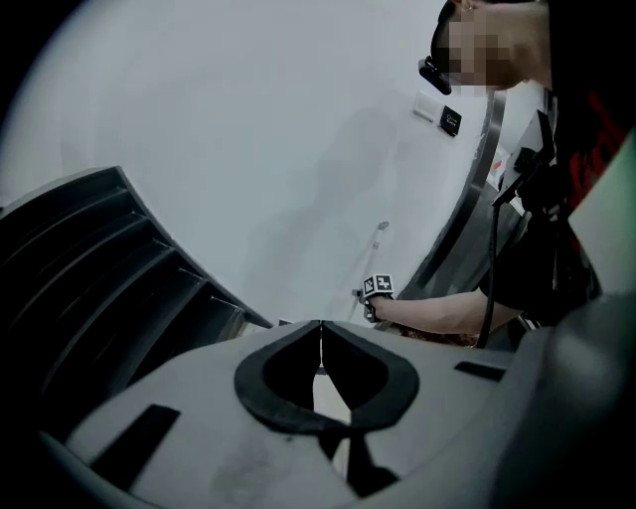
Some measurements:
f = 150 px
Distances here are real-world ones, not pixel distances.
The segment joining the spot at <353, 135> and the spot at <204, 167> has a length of 60.0 centimeters.
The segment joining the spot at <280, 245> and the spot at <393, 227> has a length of 47.9 centimeters.
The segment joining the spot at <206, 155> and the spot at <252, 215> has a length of 32.8 centimeters.
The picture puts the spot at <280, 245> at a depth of 65.0 centimeters.
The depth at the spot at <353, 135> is 41.5 centimeters.
